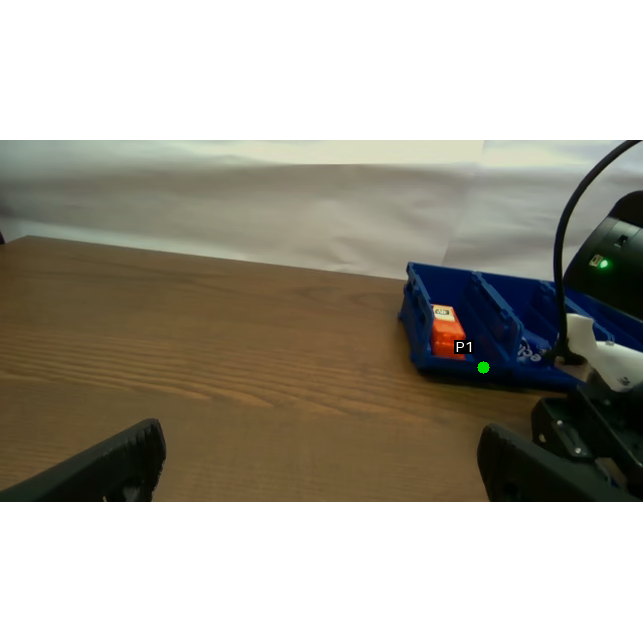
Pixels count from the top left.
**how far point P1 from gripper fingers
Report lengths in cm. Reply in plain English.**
Point P1 lies roughly 33.1 cm from the fingertips.

